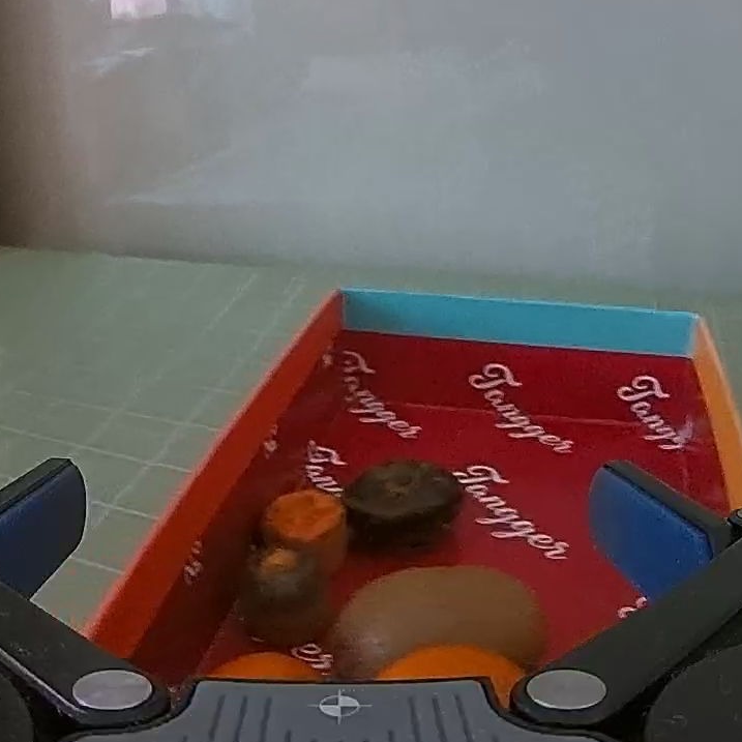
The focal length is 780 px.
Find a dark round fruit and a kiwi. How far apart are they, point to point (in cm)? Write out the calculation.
Dark round fruit: pixel (403, 498), depth ≈ 26.4 cm
Kiwi: pixel (444, 606), depth ≈ 18.9 cm
Gap in the image plane ≈ 1.0 cm
Depth gap = 26.4 - 18.9 = 7.5 cm
Straight-line distance = √(gap in the image plane² + depth gap²) = √(1.0² + 7.5²) = 7.6 cm
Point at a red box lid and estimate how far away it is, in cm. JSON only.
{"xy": [718, 405], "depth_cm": 26.1}
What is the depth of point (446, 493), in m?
0.265
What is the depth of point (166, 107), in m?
0.580
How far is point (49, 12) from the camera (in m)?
0.584
